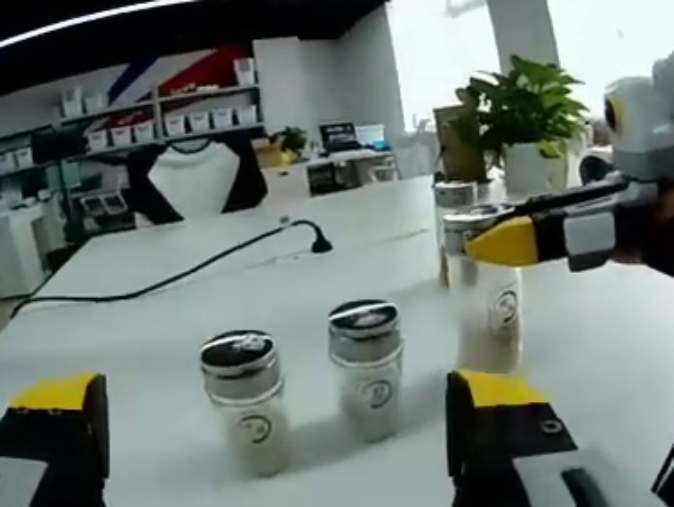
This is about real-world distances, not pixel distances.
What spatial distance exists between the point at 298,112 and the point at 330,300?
16.260ft

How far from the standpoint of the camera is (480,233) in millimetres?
231

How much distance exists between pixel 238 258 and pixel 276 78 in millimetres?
4832

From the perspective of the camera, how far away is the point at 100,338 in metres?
0.387

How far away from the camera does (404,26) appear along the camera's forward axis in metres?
3.661

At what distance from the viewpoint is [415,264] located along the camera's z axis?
1.805 feet

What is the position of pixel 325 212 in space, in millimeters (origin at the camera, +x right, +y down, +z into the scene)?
(-31, -109, 997)

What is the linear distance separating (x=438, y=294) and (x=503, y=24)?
290.8cm

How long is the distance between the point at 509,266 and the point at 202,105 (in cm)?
510.5

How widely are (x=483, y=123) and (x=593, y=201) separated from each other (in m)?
0.874

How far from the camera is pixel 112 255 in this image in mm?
771

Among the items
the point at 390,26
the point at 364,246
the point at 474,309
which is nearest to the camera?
the point at 474,309

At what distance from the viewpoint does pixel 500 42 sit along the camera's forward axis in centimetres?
249.5

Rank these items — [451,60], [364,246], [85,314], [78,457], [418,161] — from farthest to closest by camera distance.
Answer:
[451,60] → [418,161] → [364,246] → [85,314] → [78,457]

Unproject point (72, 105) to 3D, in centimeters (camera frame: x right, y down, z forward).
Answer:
(-347.9, -191.8, 386.0)

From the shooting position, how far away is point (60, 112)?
3.842m

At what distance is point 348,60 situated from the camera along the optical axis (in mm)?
4990

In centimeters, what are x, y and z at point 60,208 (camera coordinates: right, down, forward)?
(-301.5, -42.8, 333.6)

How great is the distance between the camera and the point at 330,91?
16.739ft

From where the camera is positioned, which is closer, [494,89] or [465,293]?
[465,293]

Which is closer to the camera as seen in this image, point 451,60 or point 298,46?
point 451,60

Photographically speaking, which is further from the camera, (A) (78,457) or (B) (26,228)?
(B) (26,228)

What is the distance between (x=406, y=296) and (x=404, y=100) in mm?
4153
